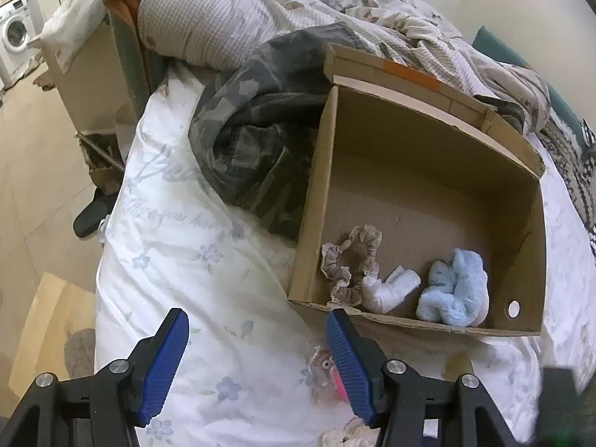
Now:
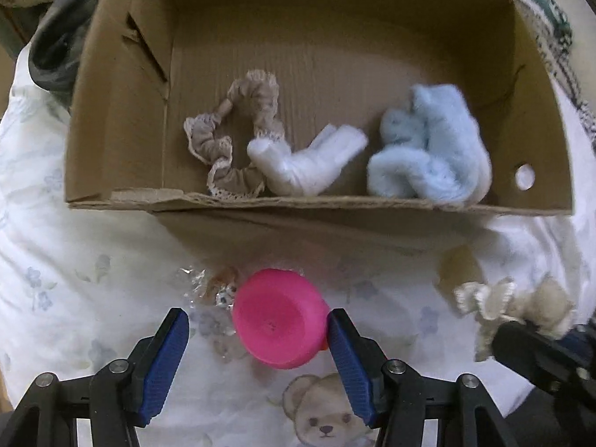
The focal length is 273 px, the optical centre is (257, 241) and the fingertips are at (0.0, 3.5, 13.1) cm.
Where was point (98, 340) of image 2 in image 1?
[229, 377]
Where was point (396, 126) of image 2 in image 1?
[439, 275]
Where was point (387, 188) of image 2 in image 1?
[427, 315]
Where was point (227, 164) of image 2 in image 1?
[346, 285]
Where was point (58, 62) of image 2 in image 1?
[221, 151]
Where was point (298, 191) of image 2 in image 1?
[379, 308]
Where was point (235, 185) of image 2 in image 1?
[345, 297]
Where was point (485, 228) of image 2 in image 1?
[480, 341]
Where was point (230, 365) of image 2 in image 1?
[318, 405]
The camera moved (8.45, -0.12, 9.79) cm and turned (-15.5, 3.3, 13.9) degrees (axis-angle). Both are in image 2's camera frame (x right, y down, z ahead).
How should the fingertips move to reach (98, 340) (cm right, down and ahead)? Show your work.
Match in image 1: (229, 377)
Lens distortion: too large to triangulate
Depth by eye ≈ 14.2 cm
Right of the camera ≈ -10.0 cm
Down from the camera ≈ 6.2 cm
From the fingertips = (right, down, depth) - fingertips = (-10.0, 6.2, 14.2) - (0.0, 3.5, 13.1) = (-10.0, 2.7, 1.1) cm
Between the fingers? no
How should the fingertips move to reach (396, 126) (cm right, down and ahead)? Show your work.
Match in image 1: (439, 275)
Lens distortion: too large to triangulate
Depth by eye ≈ 15.0 cm
Right of the camera ≈ 9.1 cm
Down from the camera ≈ -7.5 cm
From the fingertips = (right, down, depth) - fingertips = (9.1, -7.5, 15.0) - (0.0, 3.5, 13.1) = (9.1, -11.0, 1.9) cm
Between the fingers? no
